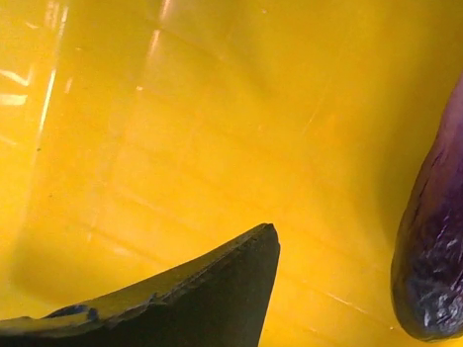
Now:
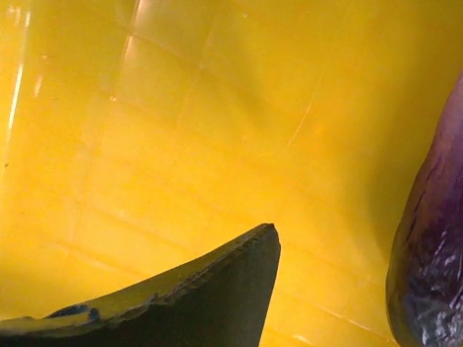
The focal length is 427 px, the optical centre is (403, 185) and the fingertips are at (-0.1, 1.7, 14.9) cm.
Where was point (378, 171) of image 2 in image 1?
[385, 160]
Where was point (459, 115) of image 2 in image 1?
out of view
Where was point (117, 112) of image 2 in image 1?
[141, 101]
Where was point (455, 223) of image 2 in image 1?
[457, 208]
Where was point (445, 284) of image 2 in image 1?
[447, 266]
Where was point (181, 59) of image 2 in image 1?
[203, 52]
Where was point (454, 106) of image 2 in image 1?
[458, 97]
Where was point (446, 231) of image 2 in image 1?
[449, 216]
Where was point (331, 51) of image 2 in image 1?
[343, 46]
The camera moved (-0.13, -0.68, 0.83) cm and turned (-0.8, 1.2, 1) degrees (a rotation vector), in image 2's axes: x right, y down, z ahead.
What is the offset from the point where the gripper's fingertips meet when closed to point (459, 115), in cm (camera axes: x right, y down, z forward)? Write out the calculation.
Match in image 1: out of view, so can't triangulate
Estimated depth ≈ 13.6 cm
Right of the camera = (x - centre x) × depth / focal length = (459 - 403) × 13.6 / 427 = 1.8 cm
Down from the camera = (y - centre y) × depth / focal length = (115 - 185) × 13.6 / 427 = -2.2 cm
From the fingertips = (right, down, depth) - fingertips = (1.8, -2.2, 13.6) - (-0.1, 1.7, 14.9) = (1.9, -3.9, -1.3) cm
Between the fingers? no
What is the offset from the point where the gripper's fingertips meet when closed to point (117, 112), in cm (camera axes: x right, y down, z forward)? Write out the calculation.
Match in image 1: (141, 101)
Lens distortion: small
Without the rotation = (141, 101) rotated by (0.8, -1.2, -1) degrees = (126, 98)
Parallax in y = 98 - 112 = -14 px
Pixels from centre = 98 - 185 = -87 px
Depth = (focal length × move down - pixels from centre × move ahead) / parallax = (427 × (-0.68) - (-87) × 0.83) / (-14) = (-290.36 - (-72.21)) / (-14) = -218.15 / (-14) = 15.6 cm
Right of the camera ≈ -10.6 cm
Down from the camera ≈ -2.7 cm
From the fingertips = (right, down, depth) - fingertips = (-10.6, -2.7, 15.6) - (-0.1, 1.7, 14.9) = (-10.5, -4.4, 0.7) cm
Between the fingers? no
